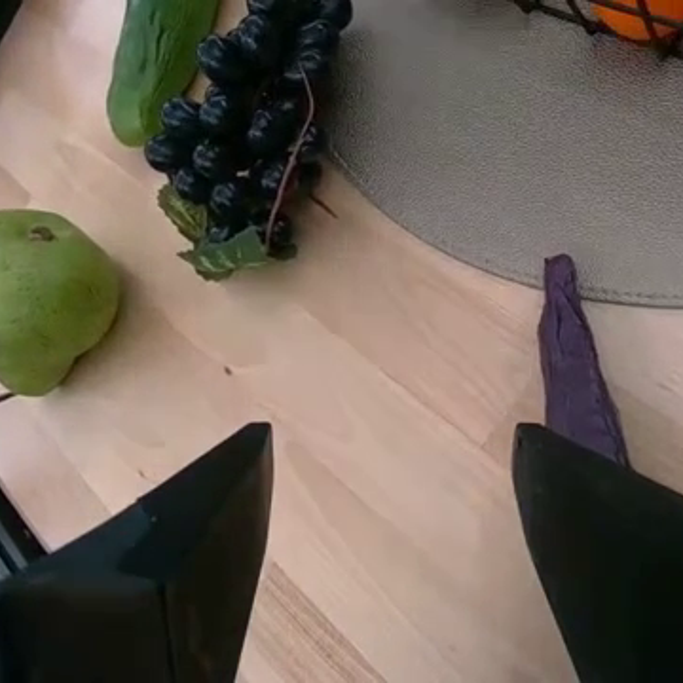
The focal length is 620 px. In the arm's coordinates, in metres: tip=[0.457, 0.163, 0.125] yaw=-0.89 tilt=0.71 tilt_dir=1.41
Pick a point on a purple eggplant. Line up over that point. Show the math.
Purple eggplant: pixel (572, 370)
Where the gripper would land: (555, 440)
Gap right in the picture ≈ 0.011 m
Gap up in the picture ≈ 0.023 m
Picture right, in the arm's axes = (cos(yaw), sin(yaw)) = (cos(-0.89), sin(-0.89)) = (0.629, -0.777)
Picture up, in the arm's axes = (-sin(yaw), cos(yaw)) = (0.777, 0.629)
Move = gap right × picture right + gap up × picture up = 0.011 × (0.629, -0.777) + 0.023 × (0.777, 0.629) = (0.025, 0.006) m
Target = tip + move = (0.457, 0.163) + (0.025, 0.006) = (0.482, 0.169) m
Distance to move = √(0.025² + 0.006²) = 0.026 m
Lined up before the move (within 0.02 m)? 0.026 ≥ 0.02, so no
